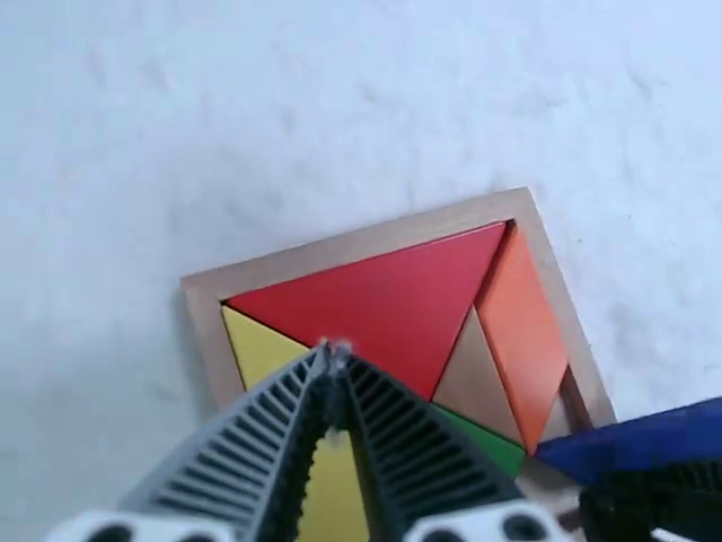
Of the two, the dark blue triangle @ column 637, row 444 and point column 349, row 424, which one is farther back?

The more distant is the dark blue triangle @ column 637, row 444.

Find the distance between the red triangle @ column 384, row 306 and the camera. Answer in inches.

Estimated at 5.9in.

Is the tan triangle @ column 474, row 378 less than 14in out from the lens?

Yep.

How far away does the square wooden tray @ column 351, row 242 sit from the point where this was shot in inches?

The camera is 6.0in from the square wooden tray @ column 351, row 242.

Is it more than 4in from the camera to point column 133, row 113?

Yep.

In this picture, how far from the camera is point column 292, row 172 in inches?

Approximately 6.2in.

